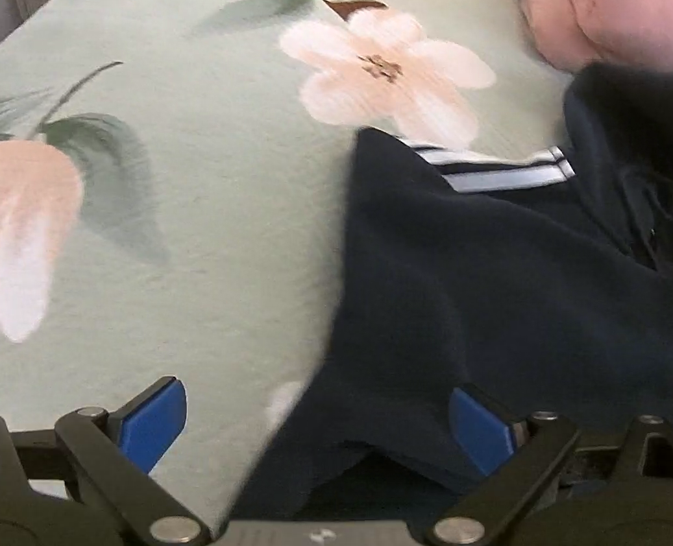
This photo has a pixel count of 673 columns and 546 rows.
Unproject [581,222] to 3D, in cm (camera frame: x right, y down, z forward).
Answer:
(17.1, -3.5, 31.1)

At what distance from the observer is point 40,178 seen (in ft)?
0.922

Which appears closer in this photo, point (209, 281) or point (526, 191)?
point (209, 281)

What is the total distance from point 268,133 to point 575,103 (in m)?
0.264

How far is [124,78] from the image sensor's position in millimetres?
341

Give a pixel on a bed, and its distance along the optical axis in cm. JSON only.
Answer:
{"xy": [207, 174], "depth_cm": 30.2}

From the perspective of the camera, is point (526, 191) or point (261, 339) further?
point (526, 191)

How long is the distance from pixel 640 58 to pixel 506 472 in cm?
49.0

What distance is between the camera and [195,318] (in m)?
0.251

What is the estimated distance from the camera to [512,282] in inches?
10.85

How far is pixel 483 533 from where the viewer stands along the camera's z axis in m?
0.060

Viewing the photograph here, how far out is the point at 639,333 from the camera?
0.279m

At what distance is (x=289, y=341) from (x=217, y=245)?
0.233 feet

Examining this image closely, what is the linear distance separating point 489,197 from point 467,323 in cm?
10.0

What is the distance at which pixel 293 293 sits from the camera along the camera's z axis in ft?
0.878

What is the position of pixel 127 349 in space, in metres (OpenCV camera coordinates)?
(-0.108, 0.040, 0.236)

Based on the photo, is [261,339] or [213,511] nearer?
[213,511]

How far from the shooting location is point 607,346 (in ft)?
0.881
